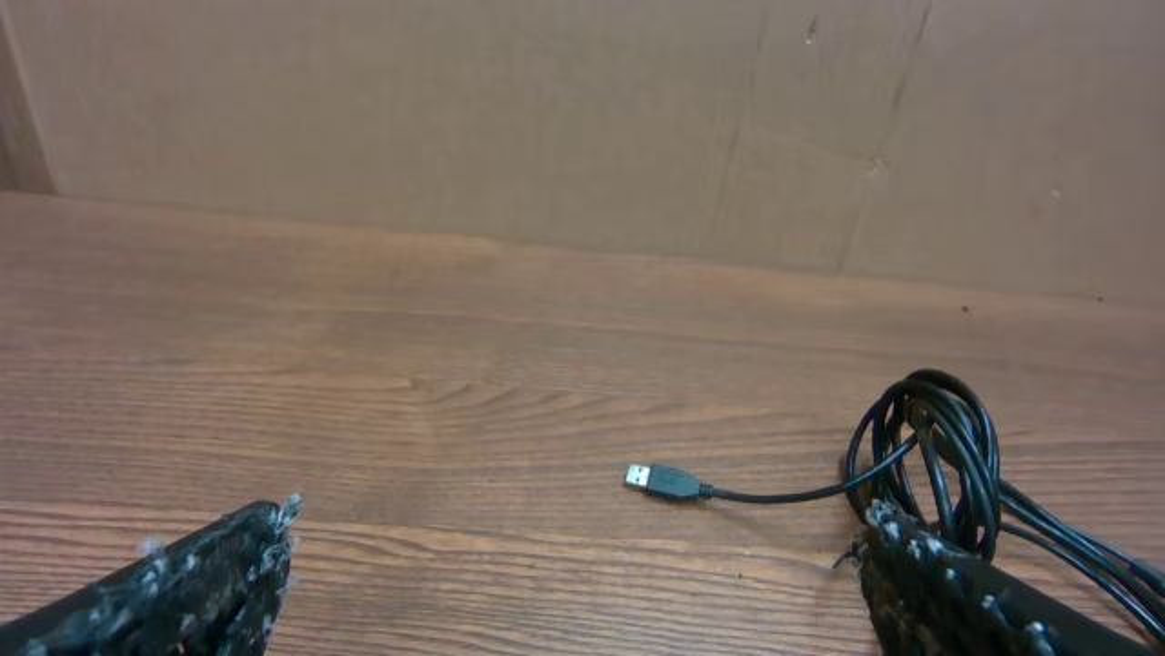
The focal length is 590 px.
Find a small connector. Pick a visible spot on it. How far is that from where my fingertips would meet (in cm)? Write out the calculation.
Where the fingertips would meet: pixel (578, 539), depth ≈ 9.5 cm
Small connector: pixel (668, 483), depth ≈ 32.8 cm
Forward = object depth − fingertip depth = 32.8 − 9.5 = 23.3 cm
Right of the fingertips ≈ 4.8 cm
Down from the fingertips ≈ 5.2 cm
Straight-line distance = √(forward² + right² + down²) = √(23.3² + 4.8² + 5.2²) = 24.4 cm
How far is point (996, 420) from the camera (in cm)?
42.8
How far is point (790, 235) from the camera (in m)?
0.621
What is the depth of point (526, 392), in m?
0.400
